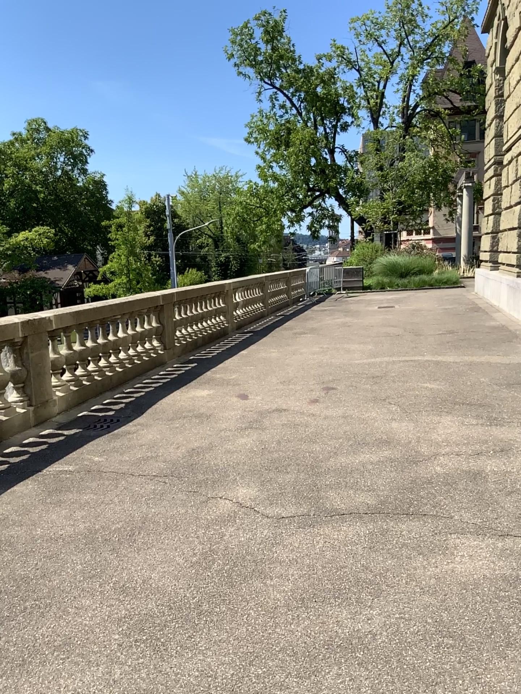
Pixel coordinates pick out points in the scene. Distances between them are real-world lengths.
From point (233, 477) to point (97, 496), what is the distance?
2.97ft

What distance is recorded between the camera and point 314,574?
8.84ft

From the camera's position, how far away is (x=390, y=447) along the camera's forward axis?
4.33m

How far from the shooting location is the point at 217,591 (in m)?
2.61

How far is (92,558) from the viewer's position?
9.73 feet

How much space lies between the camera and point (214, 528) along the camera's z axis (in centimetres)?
321

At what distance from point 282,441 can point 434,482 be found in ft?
4.66

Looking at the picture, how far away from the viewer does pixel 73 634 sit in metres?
2.38

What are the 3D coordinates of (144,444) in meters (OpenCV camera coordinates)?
(-0.99, 0.90, 4.95)

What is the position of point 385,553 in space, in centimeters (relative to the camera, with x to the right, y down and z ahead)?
(62, 105, 284)

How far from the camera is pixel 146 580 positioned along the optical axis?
2738mm

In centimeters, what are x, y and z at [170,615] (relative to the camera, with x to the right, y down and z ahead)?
(-38, 118, 246)

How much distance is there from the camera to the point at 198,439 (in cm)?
498

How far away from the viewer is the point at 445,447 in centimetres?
422

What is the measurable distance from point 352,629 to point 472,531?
102 cm

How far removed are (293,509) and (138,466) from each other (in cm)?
145

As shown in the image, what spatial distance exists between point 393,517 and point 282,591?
90 cm
